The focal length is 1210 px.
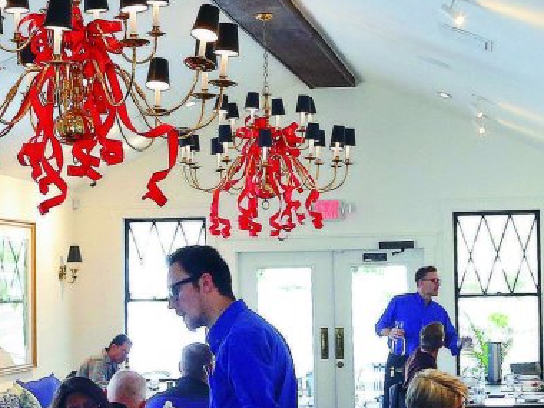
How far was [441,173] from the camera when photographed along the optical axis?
1324cm

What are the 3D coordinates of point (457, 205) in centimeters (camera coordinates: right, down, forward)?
(203, 2, 1319)

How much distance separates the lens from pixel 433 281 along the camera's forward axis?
36.1 ft

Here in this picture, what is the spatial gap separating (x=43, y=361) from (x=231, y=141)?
5223mm

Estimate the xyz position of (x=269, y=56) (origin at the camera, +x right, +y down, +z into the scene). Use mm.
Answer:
(-9, -1465, 12223)

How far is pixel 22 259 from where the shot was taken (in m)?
13.3

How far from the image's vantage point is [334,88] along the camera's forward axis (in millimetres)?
13580

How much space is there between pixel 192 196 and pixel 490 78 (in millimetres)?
5302

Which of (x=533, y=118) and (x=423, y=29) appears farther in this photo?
(x=533, y=118)

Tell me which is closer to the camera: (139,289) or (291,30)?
(291,30)

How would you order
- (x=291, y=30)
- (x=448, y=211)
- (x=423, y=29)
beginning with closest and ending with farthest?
(x=423, y=29)
(x=291, y=30)
(x=448, y=211)

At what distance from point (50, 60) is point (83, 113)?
0.67ft

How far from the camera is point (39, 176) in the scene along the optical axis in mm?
4222

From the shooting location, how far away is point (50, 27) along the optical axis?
4124 millimetres

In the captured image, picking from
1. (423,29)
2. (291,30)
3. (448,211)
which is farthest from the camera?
(448,211)

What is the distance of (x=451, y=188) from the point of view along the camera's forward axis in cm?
1319

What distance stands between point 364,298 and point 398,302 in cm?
188

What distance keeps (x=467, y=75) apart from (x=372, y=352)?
14.9 feet

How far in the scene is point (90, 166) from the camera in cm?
416

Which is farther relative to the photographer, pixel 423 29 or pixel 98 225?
pixel 98 225

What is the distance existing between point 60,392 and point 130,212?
9.01 m

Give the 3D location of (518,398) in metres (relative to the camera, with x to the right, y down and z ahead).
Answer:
(2.08, 1.66, 10.10)

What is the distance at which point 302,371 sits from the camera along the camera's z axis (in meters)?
13.4
